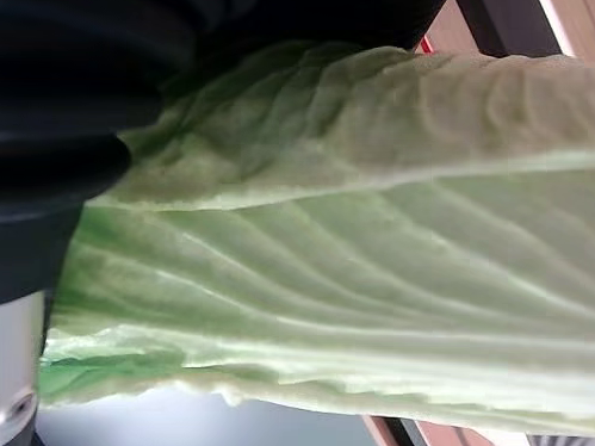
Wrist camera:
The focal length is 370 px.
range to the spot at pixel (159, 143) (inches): 3.1
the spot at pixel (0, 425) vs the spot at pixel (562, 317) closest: spot at pixel (0, 425)
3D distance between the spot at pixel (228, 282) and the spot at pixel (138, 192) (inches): 1.0
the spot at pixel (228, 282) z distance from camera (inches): 3.2
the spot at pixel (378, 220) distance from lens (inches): 3.5
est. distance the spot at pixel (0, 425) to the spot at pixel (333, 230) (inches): 3.2
